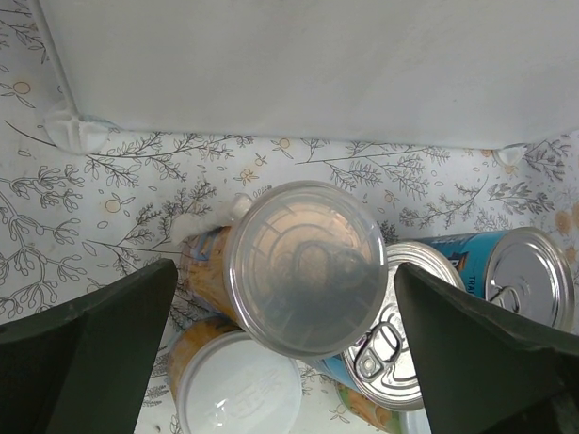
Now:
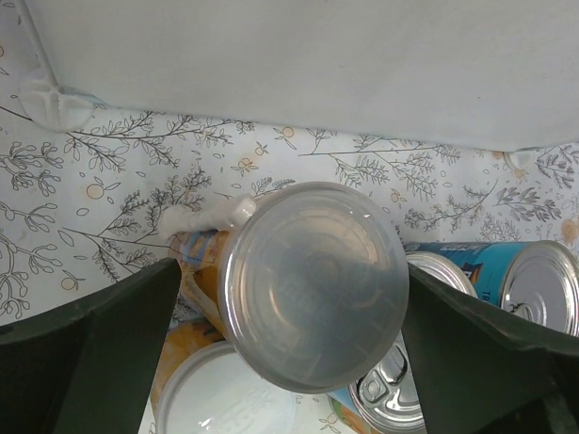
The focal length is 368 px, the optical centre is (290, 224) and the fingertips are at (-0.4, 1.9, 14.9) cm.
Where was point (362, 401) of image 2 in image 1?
[360, 377]
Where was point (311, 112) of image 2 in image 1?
[303, 122]
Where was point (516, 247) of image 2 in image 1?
[498, 234]
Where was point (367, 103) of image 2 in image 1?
[353, 111]
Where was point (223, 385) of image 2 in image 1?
[235, 370]
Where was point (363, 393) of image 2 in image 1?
[360, 370]
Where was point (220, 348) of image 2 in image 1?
[231, 337]
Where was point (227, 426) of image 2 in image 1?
[240, 407]
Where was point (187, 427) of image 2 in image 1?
[205, 408]
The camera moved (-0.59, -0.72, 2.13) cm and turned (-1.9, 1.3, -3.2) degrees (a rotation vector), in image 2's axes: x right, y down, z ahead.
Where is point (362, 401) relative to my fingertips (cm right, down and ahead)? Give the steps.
Match in image 1: (360, 377)
Lens distortion: small
With the camera's turn undone = (360, 377) rotated by (1.9, -1.3, 3.2) degrees = (342, 366)
Shift in y = 366 − 401 = -35 px
Pixels from centre = 366 − 224 = 142 px
Depth = (focal length × move down − pixels from centre × move ahead) / shift = (368 × (-0.72) − 142 × 2.13) / (-35) = (-264.96 − 302.46) / (-35) = -567.42 / (-35) = 16.2 cm
Right of the camera = (x − centre x) × depth / focal length = (362 − 290) × 16.2 / 368 = 3.2 cm
Down from the camera = (y − centre y) × depth / focal length = (401 − 224) × 16.2 / 368 = 7.8 cm
Offset = (right, down, depth) − fingertips = (3.2, 7.8, 16.2) − (-0.4, 1.9, 14.9) = (3.6, 5.9, 1.3) cm
If I closed now, would that point be between the fingertips? no
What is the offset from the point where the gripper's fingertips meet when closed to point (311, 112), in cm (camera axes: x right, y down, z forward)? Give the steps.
Match in image 1: (303, 122)
Lens distortion: small
With the camera's turn undone = (303, 122) rotated by (1.9, -1.3, 3.2) degrees = (301, 109)
Shift in x = 301 − 311 = -10 px
Pixels from centre = 301 − 290 = 11 px
Depth = (focal length × move right − pixels from centre × move ahead) / shift = (368 × (-0.59) − 11 × 2.13) / (-10) = (-217.12 − 23.43) / (-10) = -240.55 / (-10) = 24.1 cm
Right of the camera = (x − centre x) × depth / focal length = (311 − 290) × 24.1 / 368 = 1.4 cm
Down from the camera = (y − centre y) × depth / focal length = (112 − 224) × 24.1 / 368 = -7.3 cm
Offset = (right, down, depth) − fingertips = (1.4, -7.3, 24.1) − (-0.4, 1.9, 14.9) = (1.8, -9.2, 9.2) cm
If I closed now, would that point be between the fingertips? no
